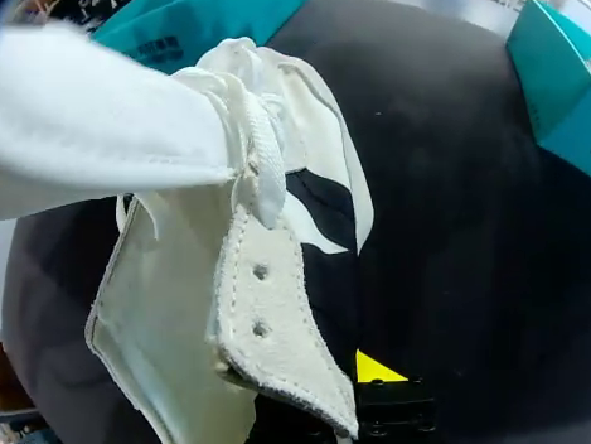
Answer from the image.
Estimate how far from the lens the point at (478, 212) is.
Roughly 214 mm.

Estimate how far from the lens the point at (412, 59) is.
Roughly 302 mm.

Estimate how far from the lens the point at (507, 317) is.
Roughly 175 mm.

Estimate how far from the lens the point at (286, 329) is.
Roughly 63 mm.

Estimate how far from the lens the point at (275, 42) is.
Roughly 353 mm.

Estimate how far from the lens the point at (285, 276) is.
Roughly 73 mm.

